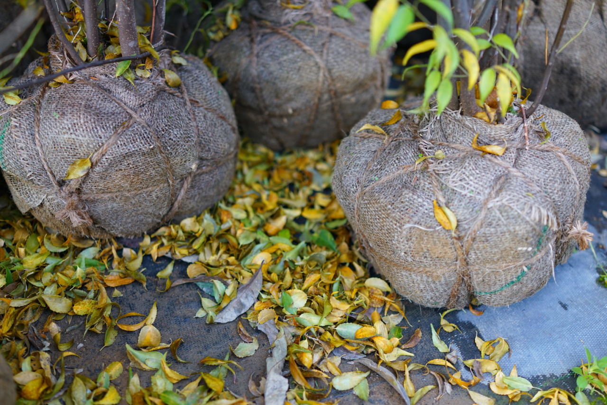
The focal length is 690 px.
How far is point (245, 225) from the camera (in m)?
1.48
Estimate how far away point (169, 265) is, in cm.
137.1
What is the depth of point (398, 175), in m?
1.20
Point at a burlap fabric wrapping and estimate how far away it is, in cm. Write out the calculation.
Location: (478, 195)
Opposite edges: (338, 199), (582, 206)
Span in pixels = √((582 − 338)² + (206 − 199)²) = 244 px
Actual span ≈ 42.1 cm
Distance = focal length × actual span / span in pixels = 690 × 42.1 / 244 = 119.1 cm
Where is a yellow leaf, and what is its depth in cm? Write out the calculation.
Location: (504, 91)
Opposite edges: (502, 71), (505, 114)
Span in pixels = √((505 − 502)² + (114 − 71)²) = 43 px
Actual span ≈ 6.0 cm
Distance = focal length × actual span / span in pixels = 690 × 6.0 / 43 = 96.3 cm
